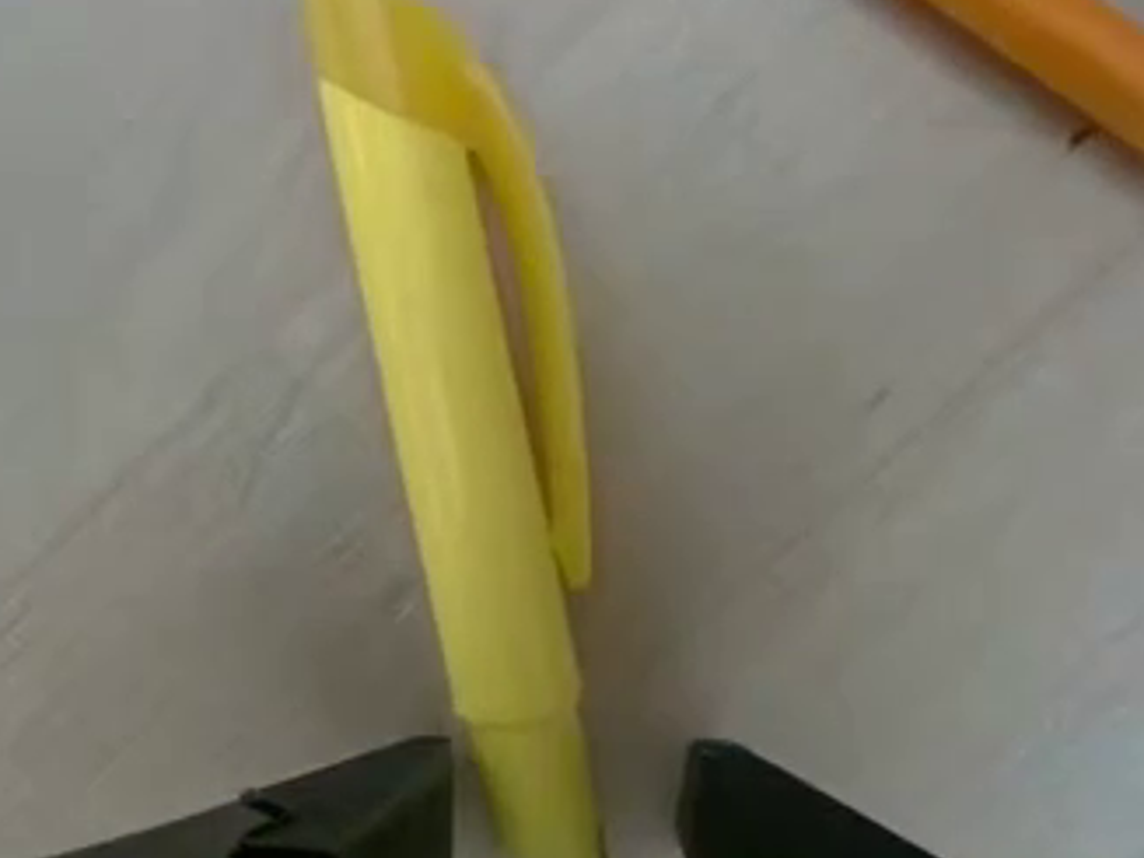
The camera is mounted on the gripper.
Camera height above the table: 0.10 m
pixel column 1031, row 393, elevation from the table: 0.00 m
